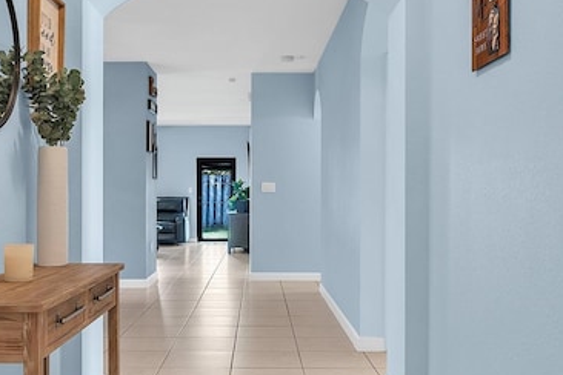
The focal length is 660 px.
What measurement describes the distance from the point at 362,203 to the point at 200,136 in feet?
36.1

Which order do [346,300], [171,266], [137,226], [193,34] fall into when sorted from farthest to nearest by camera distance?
[171,266], [137,226], [193,34], [346,300]

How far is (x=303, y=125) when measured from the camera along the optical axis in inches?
323

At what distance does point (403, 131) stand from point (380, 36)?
1589mm

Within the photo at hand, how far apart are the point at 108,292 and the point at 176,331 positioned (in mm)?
2676

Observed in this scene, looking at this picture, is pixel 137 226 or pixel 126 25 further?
pixel 137 226

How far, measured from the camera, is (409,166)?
300 cm

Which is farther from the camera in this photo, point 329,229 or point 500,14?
point 329,229

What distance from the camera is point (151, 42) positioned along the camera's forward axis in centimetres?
660

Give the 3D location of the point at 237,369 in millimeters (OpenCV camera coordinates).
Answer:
(-263, 1096, 3895)

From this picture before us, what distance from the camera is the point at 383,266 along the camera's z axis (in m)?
4.60

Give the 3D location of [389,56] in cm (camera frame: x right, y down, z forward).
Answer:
(54, -65, 337)

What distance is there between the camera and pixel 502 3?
6.85 feet

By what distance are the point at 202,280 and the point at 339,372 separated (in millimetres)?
4526

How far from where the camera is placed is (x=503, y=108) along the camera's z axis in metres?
2.08

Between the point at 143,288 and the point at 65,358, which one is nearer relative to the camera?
the point at 65,358

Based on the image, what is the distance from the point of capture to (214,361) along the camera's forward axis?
161 inches

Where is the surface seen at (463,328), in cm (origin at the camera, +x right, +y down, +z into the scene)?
(68, 52, 244)

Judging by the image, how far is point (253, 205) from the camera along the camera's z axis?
26.7ft

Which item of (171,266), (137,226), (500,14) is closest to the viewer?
(500,14)

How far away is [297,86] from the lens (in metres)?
8.24

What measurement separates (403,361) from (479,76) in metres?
1.39

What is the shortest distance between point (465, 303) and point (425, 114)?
0.95 meters
